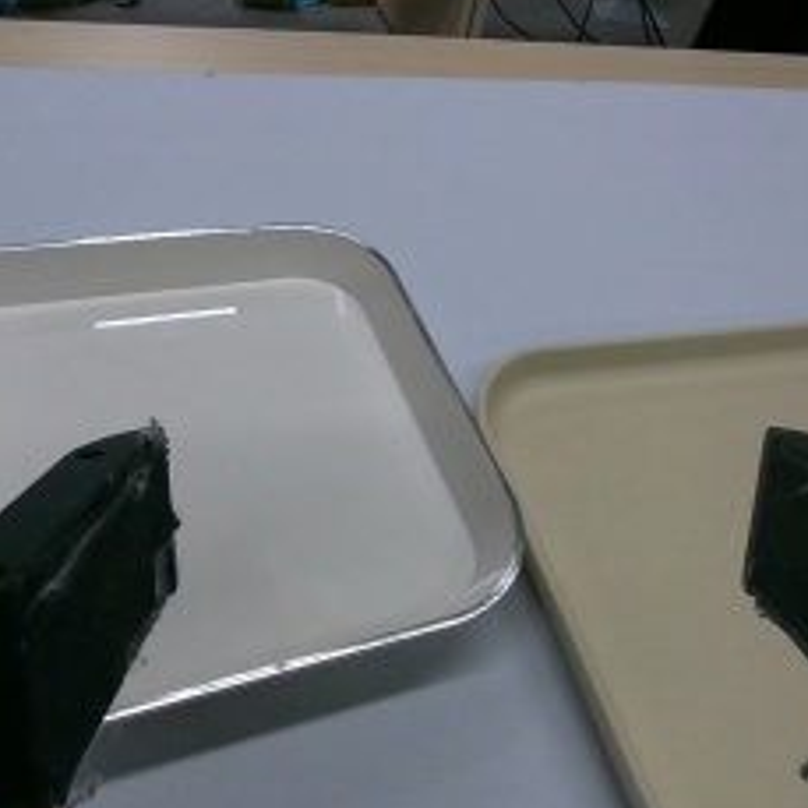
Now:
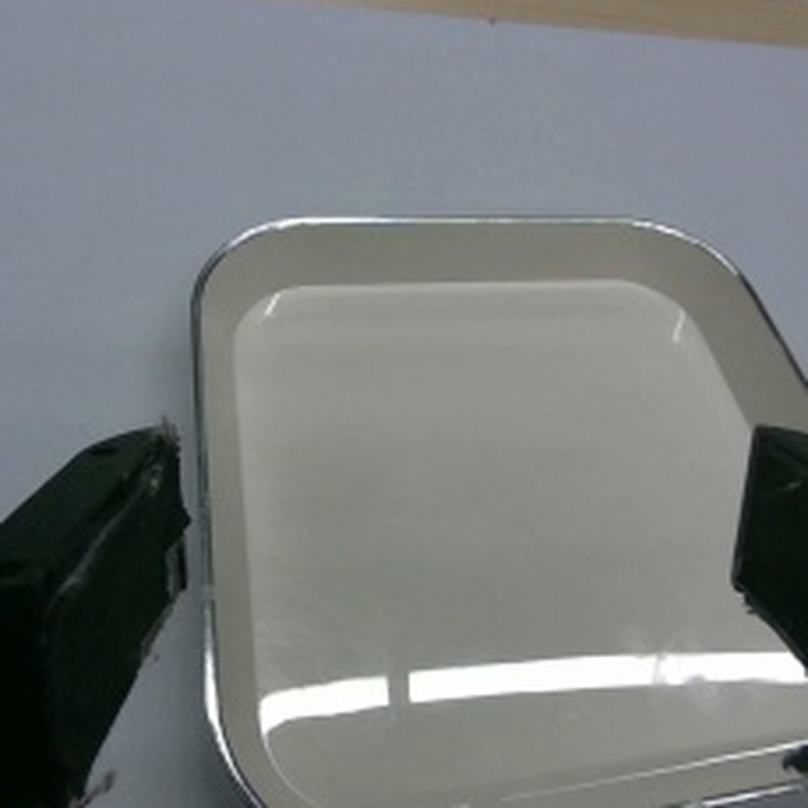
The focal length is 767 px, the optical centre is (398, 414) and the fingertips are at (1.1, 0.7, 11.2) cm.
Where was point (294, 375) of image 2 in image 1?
out of view
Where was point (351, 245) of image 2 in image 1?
[35, 268]
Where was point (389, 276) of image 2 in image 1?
[77, 293]
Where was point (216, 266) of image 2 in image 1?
out of view
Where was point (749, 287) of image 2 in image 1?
[389, 267]
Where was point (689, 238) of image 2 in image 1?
[338, 233]
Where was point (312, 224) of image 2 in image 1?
out of view
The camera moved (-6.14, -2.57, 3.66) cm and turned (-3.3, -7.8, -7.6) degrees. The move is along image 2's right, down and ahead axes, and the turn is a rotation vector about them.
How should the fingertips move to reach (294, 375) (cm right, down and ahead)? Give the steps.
In image 1: out of view, so can't triangulate
Depth by eye ≈ 19.7 cm
Right of the camera = (x - centre x) × depth / focal length = (294 - 398) × 19.7 / 767 = -2.7 cm
Down from the camera = (y - centre y) × depth / focal length = (375 - 414) × 19.7 / 767 = -1.0 cm
Offset = (right, down, depth) - fingertips = (-2.7, -1.0, 19.7) - (1.1, 0.7, 11.2) = (-3.8, -1.7, 8.5) cm
Would the fingertips close on that exact spot? no
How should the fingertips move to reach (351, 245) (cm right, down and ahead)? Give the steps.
In image 1: (35, 268)
Lens distortion: small
Without the rotation = (35, 268) rotated by (3.3, 7.8, 7.6) degrees = (175, 192)
Disparity in x = 175 - 351 = -176 px
Pixels from centre = 175 - 398 = -223 px
Depth = (focal length × move right - pixels from centre × move ahead) / disparity = (767 × (-6.14) - (-223) × 3.66) / (-176) = (-4709.38 - (-816.18)) / (-176) = -3893.2 / (-176) = 22.1 cm
Right of the camera = (x - centre x) × depth / focal length = (351 - 398) × 22.1 / 767 = -1.4 cm
Down from the camera = (y - centre y) × depth / focal length = (245 - 414) × 22.1 / 767 = -4.9 cm
Offset = (right, down, depth) - fingertips = (-1.4, -4.9, 22.1) - (1.1, 0.7, 11.2) = (-2.5, -5.6, 10.9) cm
Would the fingertips close on that exact spot? no
